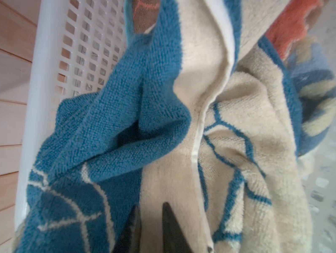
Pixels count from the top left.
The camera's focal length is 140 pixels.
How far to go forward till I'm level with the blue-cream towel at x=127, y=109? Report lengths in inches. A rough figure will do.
1 in

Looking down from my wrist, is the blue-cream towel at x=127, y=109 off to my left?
yep

